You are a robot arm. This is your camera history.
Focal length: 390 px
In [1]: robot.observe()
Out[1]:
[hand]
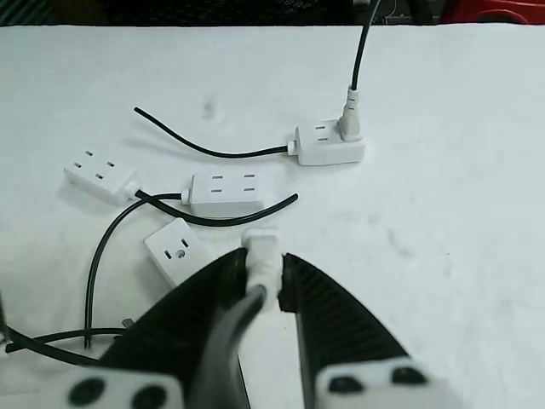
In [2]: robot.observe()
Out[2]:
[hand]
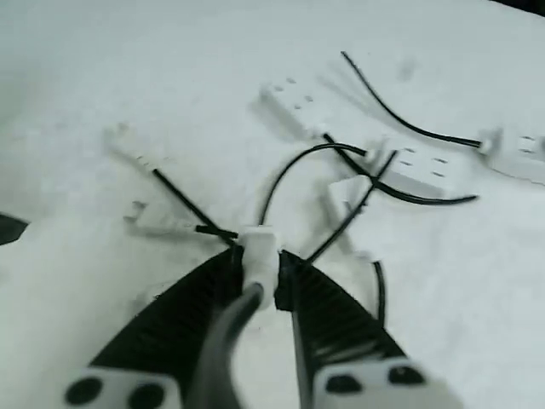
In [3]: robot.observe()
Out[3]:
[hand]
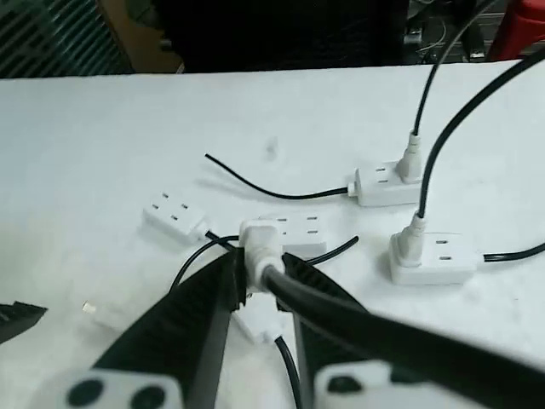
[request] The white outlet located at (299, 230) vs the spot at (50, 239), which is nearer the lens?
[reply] white outlet located at (299, 230)
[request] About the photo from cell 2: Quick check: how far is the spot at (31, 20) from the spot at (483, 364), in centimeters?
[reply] 47.6
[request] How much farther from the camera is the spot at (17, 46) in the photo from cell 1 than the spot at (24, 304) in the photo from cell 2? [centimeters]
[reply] 17.0
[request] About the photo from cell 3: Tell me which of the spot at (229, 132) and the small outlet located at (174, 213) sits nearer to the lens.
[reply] small outlet located at (174, 213)
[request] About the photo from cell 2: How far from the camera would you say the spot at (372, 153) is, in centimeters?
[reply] 27.7
